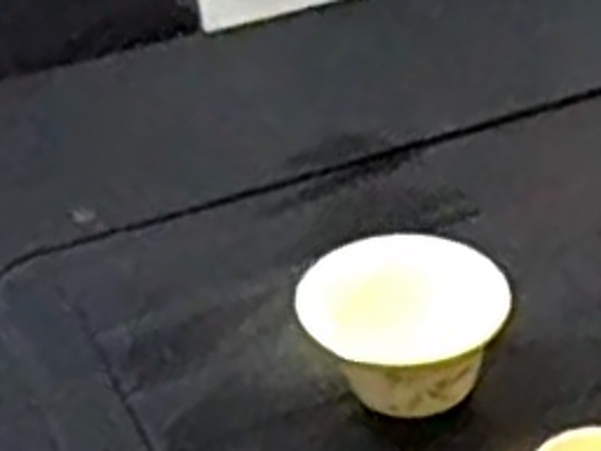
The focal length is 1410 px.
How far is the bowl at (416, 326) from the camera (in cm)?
61.4
